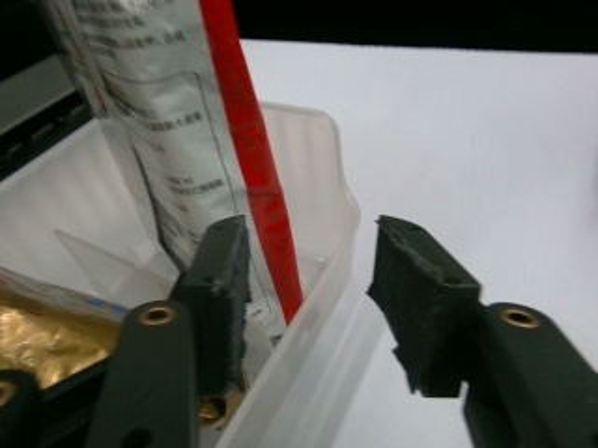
Prompt: Quick one: depth of the bin wall at <320, 187> in inches? Tell me briefly.
Response: It's roughly 8.4 in from the lens.

Prompt: Determine whether the spot at pixel <38, 27> or the spot at pixel <294, 236> is closer to the camera. Tell me briefly.
Response: The nearer one is the spot at pixel <294, 236>.

Prompt: Please estimate how far the bin wall at <320, 187> lies from the spot at pixel <574, 251>. In inches, please. Tell me briefly.
Response: approx 5.8 in

Prompt: How far does the spot at pixel <27, 28> lie from the point of view of this shot in inches? Tell me briefly.
Response: Depth: 56.9 in.

Prompt: Is the spot at pixel <359, 51> more than 40 in from where the picture was taken?
Response: No.

Prompt: How far apart are the spot at pixel <327, 208> and the spot at pixel <294, 236> in real space, point to point in inches? Tell me briefly.
Response: They're about 1.5 in apart.

